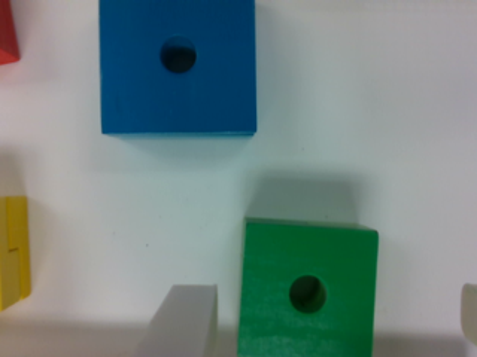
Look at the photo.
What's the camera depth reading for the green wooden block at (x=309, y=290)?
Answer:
around 222 mm
